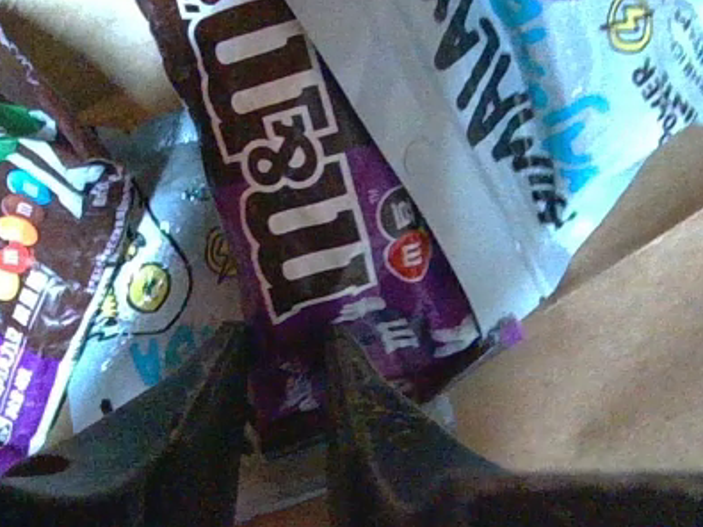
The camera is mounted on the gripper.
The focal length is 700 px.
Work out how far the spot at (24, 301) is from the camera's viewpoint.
Looks like 134 millimetres.
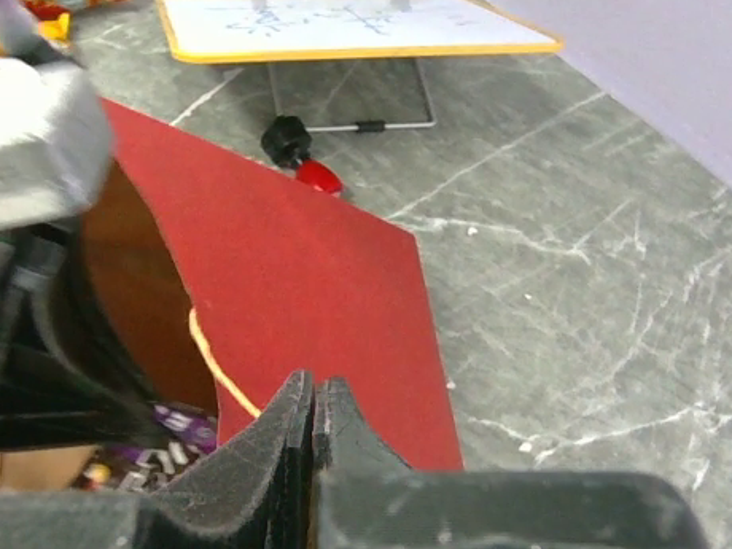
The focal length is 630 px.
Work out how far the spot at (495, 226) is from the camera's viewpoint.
Looks like 580 millimetres.
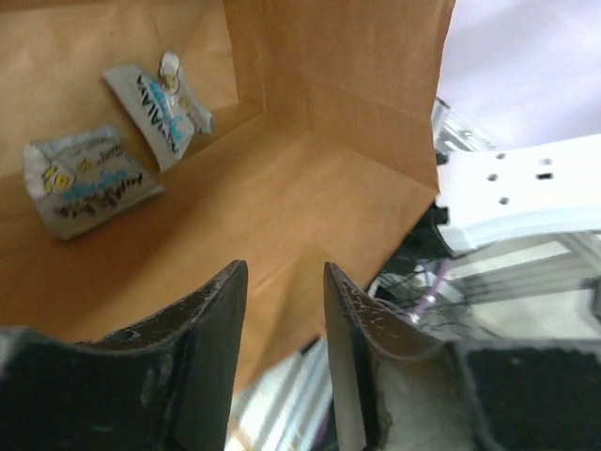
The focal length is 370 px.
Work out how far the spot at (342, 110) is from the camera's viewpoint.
Looks like 300 millimetres.
